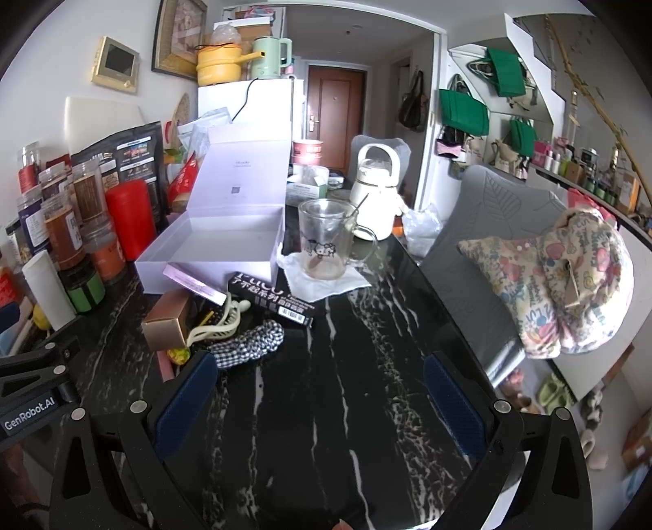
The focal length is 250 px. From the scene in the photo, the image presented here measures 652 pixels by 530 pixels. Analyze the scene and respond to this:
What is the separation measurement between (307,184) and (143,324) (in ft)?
1.672

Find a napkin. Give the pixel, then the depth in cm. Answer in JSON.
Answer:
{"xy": [322, 281], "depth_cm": 38.3}

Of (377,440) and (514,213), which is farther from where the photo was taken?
(514,213)

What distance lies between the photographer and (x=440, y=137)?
5.297 ft

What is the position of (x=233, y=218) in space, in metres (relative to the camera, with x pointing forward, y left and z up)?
(0.500, 0.185, 0.127)

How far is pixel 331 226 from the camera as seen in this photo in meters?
0.325

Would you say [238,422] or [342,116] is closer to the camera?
[238,422]

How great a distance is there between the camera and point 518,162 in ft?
5.350

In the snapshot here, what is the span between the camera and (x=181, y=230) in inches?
18.05

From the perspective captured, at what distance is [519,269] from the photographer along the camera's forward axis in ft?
1.018

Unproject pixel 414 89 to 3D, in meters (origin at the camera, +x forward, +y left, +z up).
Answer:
(1.725, -0.868, 1.747)

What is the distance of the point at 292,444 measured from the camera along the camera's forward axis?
186 mm

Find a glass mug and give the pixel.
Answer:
(326, 241)

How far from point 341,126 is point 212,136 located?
3619mm

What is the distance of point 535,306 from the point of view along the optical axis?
27.2cm

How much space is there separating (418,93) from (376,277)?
2256 mm

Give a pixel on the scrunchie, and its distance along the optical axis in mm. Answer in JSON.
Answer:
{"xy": [249, 345], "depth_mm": 247}

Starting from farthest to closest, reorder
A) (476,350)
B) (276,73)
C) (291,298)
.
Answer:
(276,73), (476,350), (291,298)

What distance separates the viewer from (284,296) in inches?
12.16

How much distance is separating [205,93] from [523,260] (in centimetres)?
131.7
